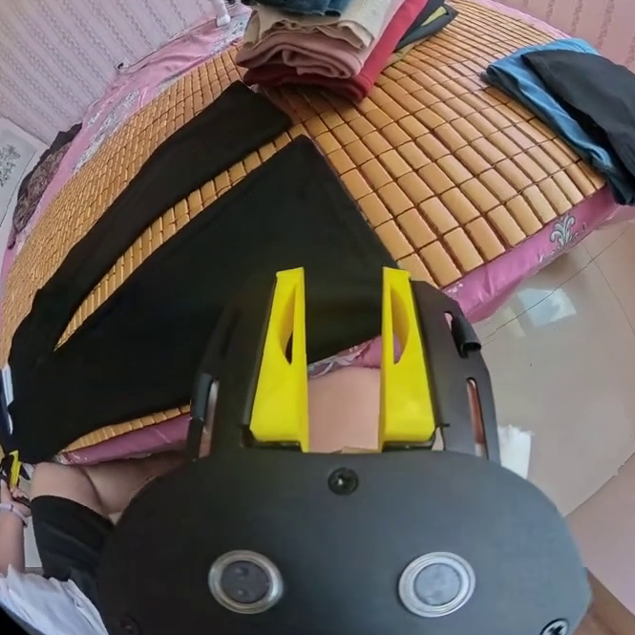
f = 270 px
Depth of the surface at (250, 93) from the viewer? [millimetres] 363 mm.
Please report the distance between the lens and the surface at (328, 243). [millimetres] 251 mm.
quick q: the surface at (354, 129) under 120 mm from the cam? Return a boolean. False
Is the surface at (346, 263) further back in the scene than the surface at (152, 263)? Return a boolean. False
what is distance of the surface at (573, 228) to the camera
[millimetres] 204 mm.
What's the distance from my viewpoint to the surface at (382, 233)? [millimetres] 242 mm.
